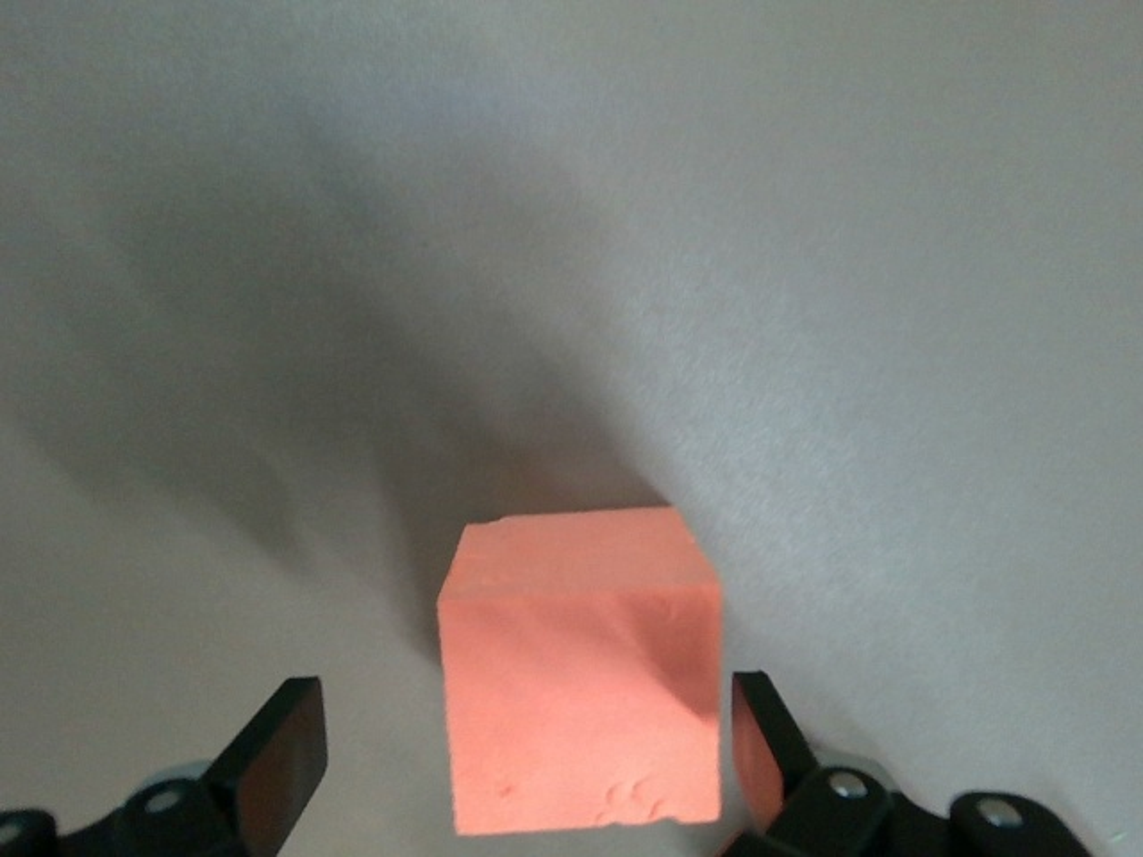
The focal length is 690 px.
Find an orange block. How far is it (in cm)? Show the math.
Location: (581, 620)
Endpoints: (445, 678), (718, 663)
Size in pixels = √((718 − 445)² + (678 − 663)²) = 273 px
Actual size ≈ 5.8 cm
Depth = focal length × actual size / size in pixels = 690 × 5.8 / 273 = 14.7 cm
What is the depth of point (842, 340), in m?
0.20
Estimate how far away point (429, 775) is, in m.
0.22
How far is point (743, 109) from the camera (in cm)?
18.5
